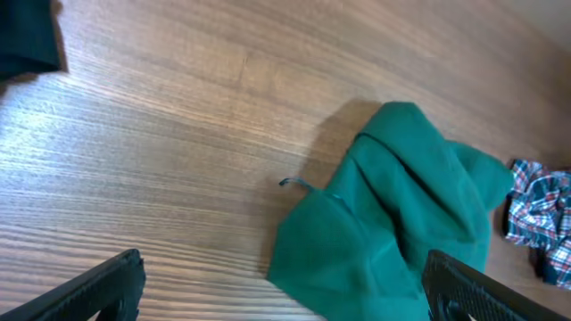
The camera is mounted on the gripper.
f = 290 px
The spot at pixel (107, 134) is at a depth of 10 in.
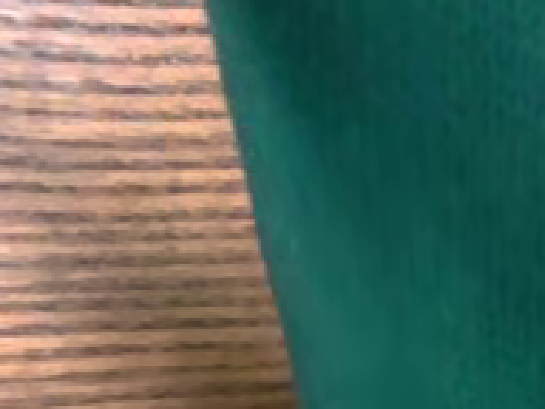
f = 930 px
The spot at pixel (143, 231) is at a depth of 3 in.
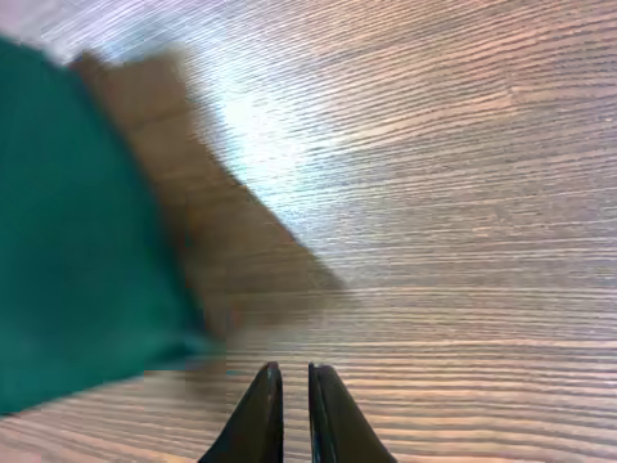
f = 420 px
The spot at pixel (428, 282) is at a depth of 9 in.
